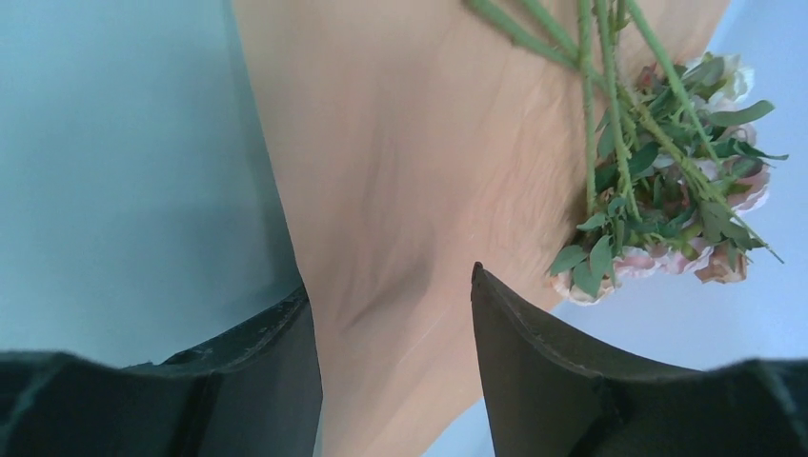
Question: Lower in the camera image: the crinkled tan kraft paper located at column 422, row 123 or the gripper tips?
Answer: the gripper tips

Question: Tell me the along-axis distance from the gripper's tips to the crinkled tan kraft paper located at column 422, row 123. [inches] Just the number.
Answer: 1.8

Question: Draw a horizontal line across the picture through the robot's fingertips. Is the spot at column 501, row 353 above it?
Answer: no

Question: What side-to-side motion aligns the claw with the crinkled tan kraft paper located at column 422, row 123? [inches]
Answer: right by 0.3

